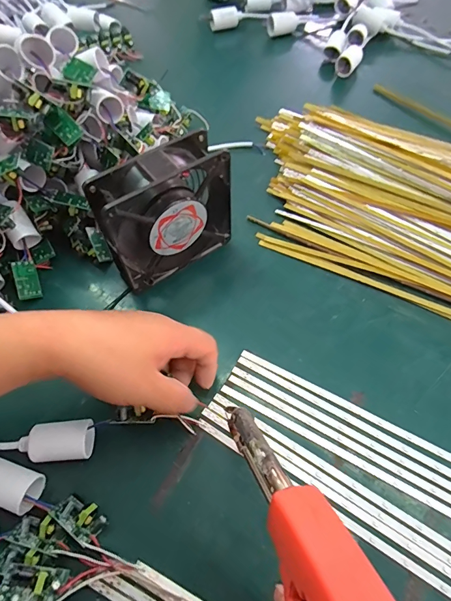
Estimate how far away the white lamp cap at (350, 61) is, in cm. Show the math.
Opposite edges: (360, 46), (337, 76)
Actual size: about 5.7 cm
Size in pixels = sqrt((360 - 337)^2 + (76 - 46)^2) = 38 px
Focal length: about 380 px
Distance = focal length * actual size / size in pixels = 380 * 5.7 / 38 = 57.0 cm
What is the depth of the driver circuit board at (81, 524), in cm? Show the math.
Opposite edges: (62, 501), (99, 535)
Actual size: about 3.7 cm
Size in pixels = sqrt((99 - 62)^2 + (535 - 501)^2) = 50 px
Distance = focal length * actual size / size in pixels = 380 * 3.7 / 50 = 28.1 cm
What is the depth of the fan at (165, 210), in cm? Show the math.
Opposite edges: (95, 219), (230, 155)
Actual size: about 14.0 cm
Size in pixels = sqrt((230 - 95)^2 + (219 - 155)^2) = 149 px
Distance = focal length * actual size / size in pixels = 380 * 14.0 / 149 = 35.7 cm
